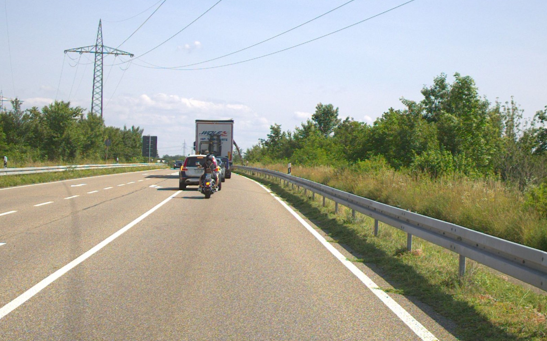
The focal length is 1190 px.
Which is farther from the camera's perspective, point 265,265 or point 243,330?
point 265,265

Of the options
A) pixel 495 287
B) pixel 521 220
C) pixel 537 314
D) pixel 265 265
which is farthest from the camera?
pixel 521 220

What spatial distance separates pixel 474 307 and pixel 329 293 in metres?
2.23

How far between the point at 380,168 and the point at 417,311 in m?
44.7

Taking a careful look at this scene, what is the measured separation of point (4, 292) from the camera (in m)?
12.8

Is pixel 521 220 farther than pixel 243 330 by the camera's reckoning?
Yes

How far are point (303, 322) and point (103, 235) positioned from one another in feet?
36.7

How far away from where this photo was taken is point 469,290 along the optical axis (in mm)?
12749

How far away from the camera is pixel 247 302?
39.7 feet

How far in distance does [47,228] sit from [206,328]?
13.0 m

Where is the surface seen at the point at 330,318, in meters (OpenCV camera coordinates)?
(0.53, 1.38, 11.14)

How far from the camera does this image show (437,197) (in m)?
33.1

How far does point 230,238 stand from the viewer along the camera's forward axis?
2140cm

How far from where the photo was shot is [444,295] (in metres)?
12.5

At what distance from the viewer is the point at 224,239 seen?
828 inches

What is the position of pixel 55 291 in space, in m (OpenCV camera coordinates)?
(-2.37, 1.32, 12.92)

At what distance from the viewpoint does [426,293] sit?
12909mm

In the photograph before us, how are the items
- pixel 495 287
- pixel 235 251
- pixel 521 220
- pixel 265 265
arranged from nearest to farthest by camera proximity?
1. pixel 495 287
2. pixel 265 265
3. pixel 235 251
4. pixel 521 220

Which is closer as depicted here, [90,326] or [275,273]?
[90,326]

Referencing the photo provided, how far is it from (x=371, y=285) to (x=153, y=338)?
474cm

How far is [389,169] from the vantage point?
5653 cm

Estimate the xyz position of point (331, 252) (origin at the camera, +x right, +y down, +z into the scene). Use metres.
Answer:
(0.91, 1.29, 18.71)

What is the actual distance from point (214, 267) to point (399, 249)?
3470 millimetres
